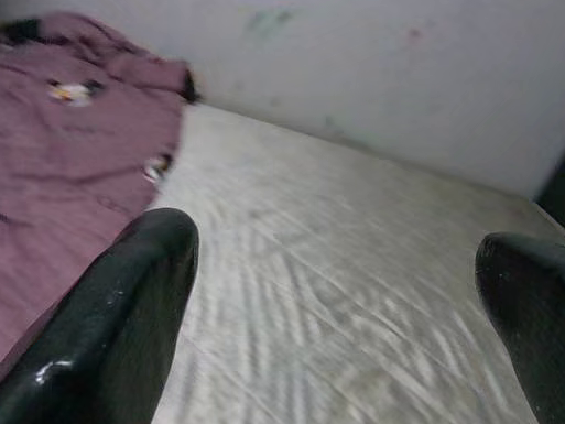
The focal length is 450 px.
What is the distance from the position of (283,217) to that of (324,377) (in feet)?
1.29

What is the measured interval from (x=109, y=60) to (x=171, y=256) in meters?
1.25

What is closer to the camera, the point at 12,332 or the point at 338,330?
the point at 12,332

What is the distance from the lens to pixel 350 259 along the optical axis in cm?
86.9

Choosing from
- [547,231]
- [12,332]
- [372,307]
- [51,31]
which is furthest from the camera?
[547,231]

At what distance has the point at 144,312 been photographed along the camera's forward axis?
0.238 feet

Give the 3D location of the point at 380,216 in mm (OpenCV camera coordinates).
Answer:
(242, 11, 1083)

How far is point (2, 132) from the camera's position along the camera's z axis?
828 mm

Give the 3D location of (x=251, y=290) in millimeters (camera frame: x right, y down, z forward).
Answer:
(-47, 122, 702)

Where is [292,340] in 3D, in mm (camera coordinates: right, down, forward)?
(15, 184, 636)

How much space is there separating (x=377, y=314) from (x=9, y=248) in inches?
21.50

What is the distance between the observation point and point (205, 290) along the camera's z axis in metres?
0.67

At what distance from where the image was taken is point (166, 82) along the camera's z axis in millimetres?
1196

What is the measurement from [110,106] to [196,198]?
0.33 m

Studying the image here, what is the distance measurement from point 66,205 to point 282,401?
43.0 centimetres

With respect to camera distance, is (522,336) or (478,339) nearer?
(522,336)

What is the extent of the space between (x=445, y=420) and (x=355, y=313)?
208 millimetres

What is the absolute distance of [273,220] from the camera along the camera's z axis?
0.90m

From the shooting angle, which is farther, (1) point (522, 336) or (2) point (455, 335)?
(2) point (455, 335)

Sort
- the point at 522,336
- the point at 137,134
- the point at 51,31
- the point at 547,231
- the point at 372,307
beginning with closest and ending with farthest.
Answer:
the point at 522,336 → the point at 372,307 → the point at 137,134 → the point at 51,31 → the point at 547,231

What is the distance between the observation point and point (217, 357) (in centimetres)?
57.3

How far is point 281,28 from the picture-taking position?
4.224 feet

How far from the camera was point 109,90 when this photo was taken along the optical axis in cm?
108.3
